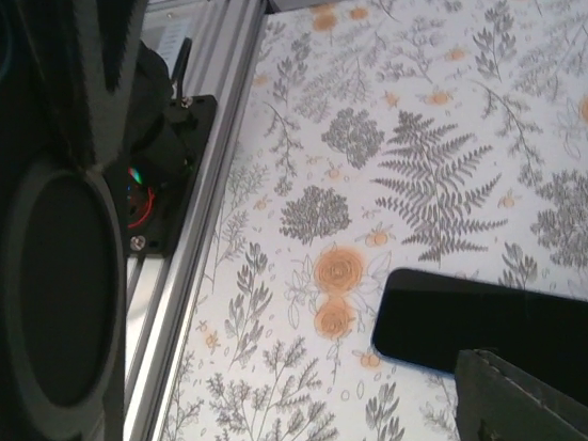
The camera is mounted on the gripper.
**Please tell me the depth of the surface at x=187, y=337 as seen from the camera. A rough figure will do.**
It's roughly 38 centimeters from the lens.

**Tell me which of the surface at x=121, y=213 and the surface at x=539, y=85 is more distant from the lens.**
The surface at x=539, y=85 is more distant.

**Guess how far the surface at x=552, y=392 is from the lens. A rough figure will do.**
About 7 centimeters.

